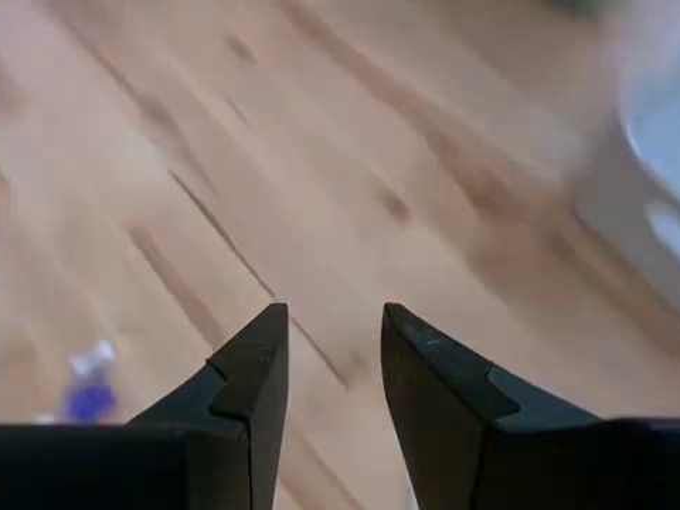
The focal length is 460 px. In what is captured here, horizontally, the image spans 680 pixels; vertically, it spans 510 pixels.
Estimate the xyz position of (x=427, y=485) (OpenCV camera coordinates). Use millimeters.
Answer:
(15, 40, 81)

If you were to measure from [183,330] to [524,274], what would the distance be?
183 mm

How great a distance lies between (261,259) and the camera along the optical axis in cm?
25.5

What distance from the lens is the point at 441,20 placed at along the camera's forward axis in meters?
0.269

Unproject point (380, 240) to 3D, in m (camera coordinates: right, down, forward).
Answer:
(0.021, -0.008, 0.249)

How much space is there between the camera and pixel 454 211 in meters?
0.247

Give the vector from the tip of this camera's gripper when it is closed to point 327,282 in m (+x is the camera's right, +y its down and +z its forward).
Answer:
(-0.008, -0.003, 0.138)

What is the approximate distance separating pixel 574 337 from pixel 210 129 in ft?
0.747

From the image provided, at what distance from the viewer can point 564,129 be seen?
248mm

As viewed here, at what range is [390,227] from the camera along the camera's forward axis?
9.82 inches

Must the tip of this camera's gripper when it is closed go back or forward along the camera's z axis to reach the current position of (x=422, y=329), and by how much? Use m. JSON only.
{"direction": "back", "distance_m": 0.017}

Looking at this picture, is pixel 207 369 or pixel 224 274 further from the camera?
pixel 224 274

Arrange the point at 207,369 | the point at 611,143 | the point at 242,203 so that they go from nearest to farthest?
the point at 207,369 < the point at 611,143 < the point at 242,203

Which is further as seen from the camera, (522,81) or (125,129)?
(125,129)

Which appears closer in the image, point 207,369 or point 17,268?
point 207,369

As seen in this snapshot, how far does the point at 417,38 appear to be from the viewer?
0.881 feet

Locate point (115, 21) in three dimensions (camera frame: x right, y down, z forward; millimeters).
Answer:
(-154, -160, 300)

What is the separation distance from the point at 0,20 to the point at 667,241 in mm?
430

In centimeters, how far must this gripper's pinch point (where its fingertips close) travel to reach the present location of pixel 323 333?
13.5

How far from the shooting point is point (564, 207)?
241 millimetres

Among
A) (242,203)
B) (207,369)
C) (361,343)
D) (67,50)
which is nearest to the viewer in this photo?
(207,369)

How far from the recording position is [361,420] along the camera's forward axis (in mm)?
232

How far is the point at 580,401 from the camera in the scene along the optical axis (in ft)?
0.731

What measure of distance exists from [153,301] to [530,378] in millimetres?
203

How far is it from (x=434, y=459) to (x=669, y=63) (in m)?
0.263

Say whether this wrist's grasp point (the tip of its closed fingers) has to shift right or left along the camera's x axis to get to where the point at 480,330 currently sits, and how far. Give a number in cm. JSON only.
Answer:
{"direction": "right", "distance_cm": 6.8}

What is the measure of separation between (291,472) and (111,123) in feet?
0.778
